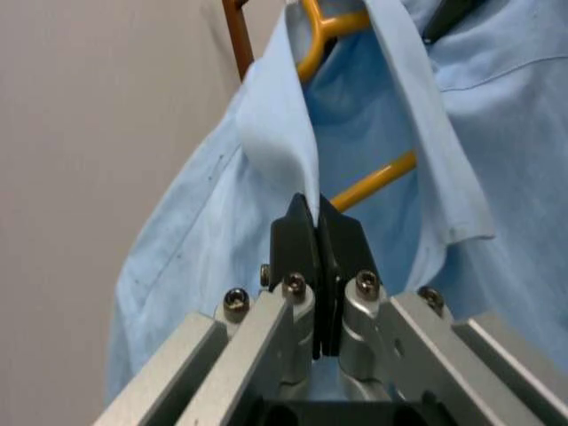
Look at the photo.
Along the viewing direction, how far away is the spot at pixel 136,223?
Approximately 23.6in
